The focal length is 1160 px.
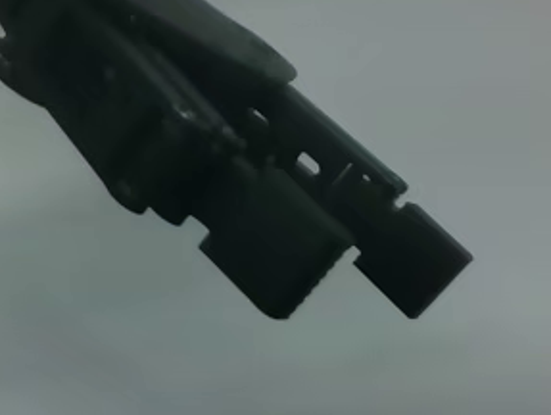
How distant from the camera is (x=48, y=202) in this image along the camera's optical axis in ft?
1.425

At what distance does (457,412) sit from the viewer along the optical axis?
35.9cm

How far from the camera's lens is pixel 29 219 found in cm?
42.5

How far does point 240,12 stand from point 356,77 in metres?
0.080

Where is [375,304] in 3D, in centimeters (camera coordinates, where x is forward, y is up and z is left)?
(39.8, -3.3, -3.4)

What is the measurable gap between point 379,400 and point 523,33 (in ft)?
0.907

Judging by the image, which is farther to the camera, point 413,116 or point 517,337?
point 413,116

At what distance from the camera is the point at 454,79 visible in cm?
54.1

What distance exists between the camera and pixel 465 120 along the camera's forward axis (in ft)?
1.669

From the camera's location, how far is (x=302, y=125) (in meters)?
0.306

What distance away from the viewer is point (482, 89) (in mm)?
533

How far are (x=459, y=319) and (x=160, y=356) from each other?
101 millimetres

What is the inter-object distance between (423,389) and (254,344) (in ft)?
0.181

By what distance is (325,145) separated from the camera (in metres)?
0.306

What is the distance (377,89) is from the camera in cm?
53.0

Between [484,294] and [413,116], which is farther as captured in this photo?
[413,116]

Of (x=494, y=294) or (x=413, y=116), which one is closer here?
(x=494, y=294)

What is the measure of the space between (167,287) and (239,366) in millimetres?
46

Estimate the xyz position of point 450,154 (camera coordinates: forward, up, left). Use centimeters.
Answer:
(48.4, 2.1, -7.1)

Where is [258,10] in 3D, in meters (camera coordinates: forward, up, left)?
(0.590, 0.098, 0.009)

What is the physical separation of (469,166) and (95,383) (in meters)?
0.191
